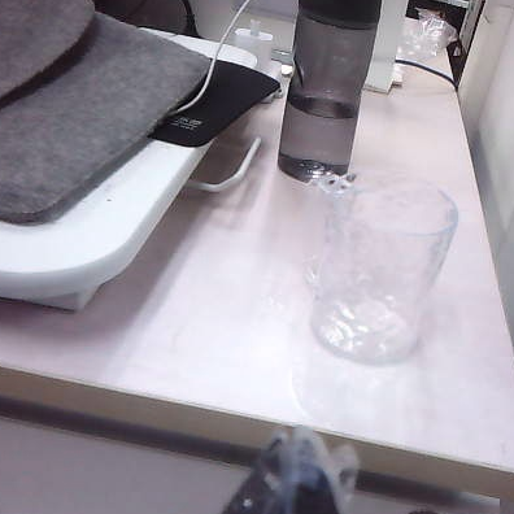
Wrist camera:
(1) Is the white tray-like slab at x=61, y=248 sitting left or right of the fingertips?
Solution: left
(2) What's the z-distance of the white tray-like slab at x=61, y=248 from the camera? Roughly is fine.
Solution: about 0.32 metres
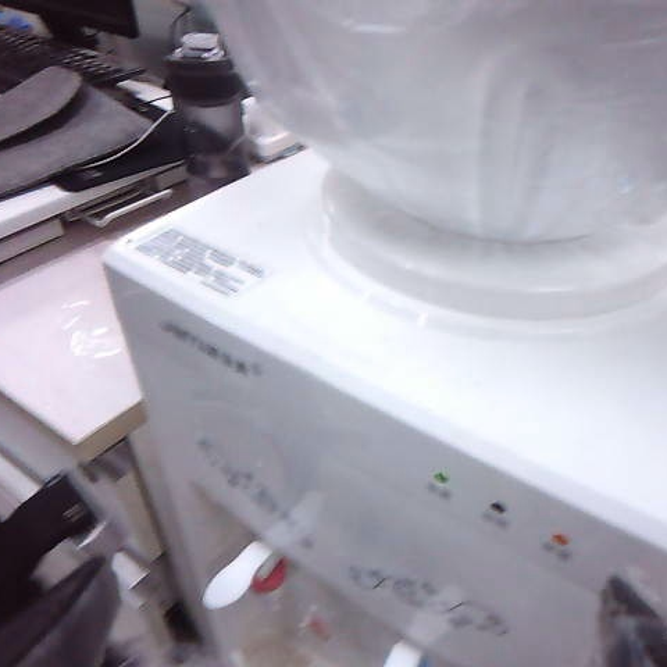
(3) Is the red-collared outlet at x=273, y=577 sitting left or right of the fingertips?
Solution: left
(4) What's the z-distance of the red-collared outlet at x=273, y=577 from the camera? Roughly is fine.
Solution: about 0.38 metres
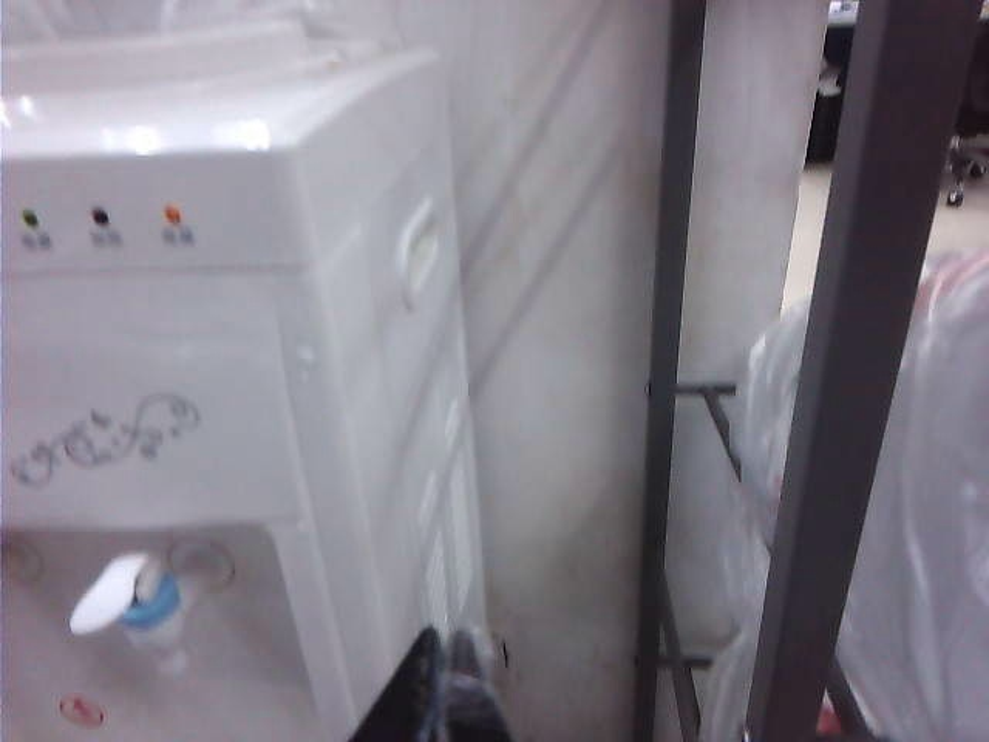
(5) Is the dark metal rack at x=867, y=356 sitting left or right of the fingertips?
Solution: right
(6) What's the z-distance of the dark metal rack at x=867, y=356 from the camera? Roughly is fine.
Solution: about 0.19 metres
